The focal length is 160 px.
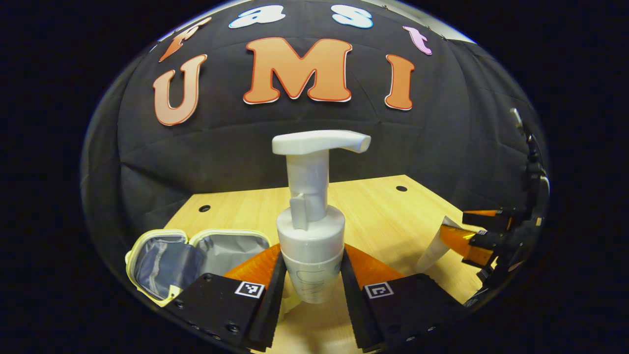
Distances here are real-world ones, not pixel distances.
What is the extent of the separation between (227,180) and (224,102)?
384mm

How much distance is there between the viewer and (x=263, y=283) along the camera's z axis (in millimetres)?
73

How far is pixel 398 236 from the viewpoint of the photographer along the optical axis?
1.310 ft

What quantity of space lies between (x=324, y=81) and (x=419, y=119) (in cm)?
53.0

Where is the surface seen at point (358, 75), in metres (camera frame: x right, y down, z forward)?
(0.172, -0.452, 0.457)

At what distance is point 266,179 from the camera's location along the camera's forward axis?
2.194 feet

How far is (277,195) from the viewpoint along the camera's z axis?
0.678m

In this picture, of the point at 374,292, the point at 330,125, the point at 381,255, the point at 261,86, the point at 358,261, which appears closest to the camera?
the point at 374,292

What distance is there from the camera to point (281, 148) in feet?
0.256

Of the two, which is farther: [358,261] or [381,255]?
[381,255]

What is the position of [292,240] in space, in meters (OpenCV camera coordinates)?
(-0.013, 0.042, 0.090)

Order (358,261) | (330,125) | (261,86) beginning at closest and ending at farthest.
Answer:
(358,261) → (261,86) → (330,125)

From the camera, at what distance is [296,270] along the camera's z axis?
0.342 ft

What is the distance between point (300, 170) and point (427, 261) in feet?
1.129

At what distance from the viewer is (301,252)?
92 millimetres

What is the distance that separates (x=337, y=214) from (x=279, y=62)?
22.37 inches

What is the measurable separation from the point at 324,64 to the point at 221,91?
0.377 meters

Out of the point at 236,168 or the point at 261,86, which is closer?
the point at 261,86

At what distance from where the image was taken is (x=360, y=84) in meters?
0.482

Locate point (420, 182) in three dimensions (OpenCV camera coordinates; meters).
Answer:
(0.715, 0.021, 0.881)

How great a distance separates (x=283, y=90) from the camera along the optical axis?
1.490ft

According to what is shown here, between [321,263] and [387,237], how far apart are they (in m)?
0.397

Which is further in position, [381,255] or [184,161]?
[184,161]
